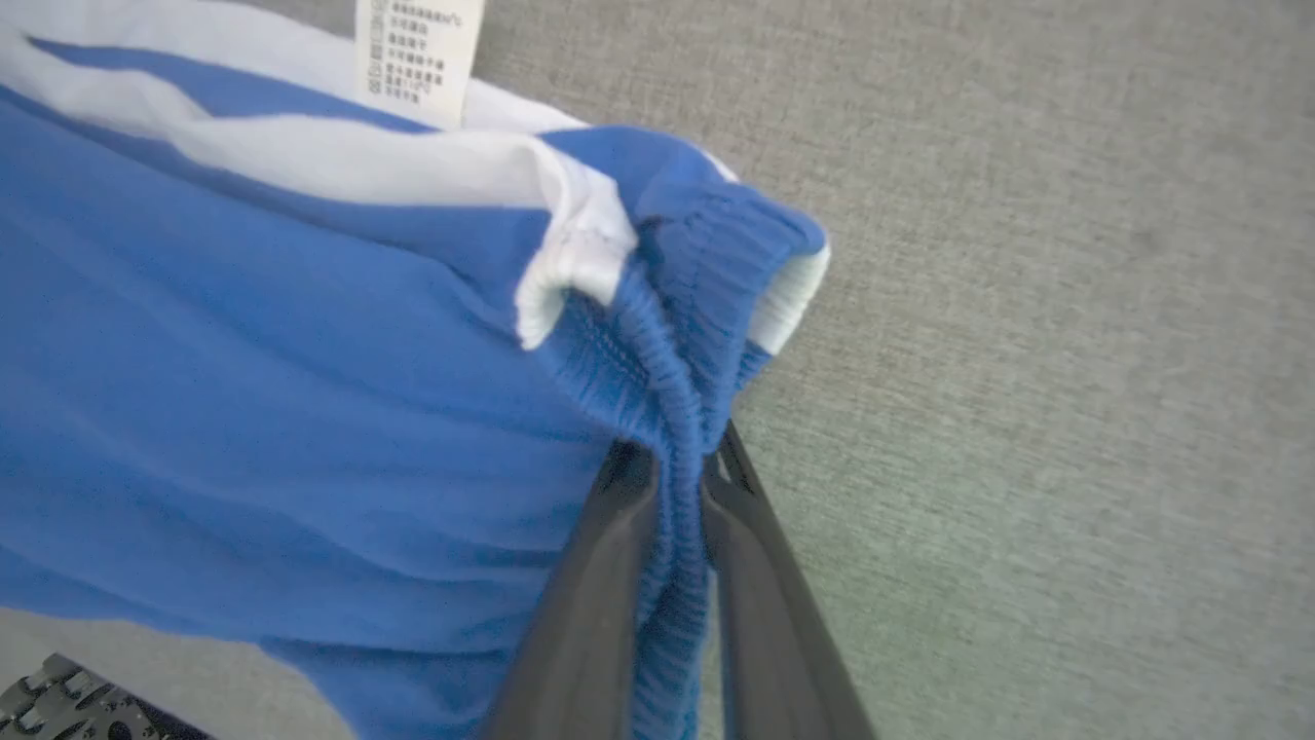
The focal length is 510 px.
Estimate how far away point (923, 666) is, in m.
0.101
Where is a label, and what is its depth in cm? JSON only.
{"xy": [417, 34], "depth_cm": 10.2}
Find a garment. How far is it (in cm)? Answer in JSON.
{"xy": [353, 311], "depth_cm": 10.3}
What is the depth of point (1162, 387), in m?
0.093
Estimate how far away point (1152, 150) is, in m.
0.093
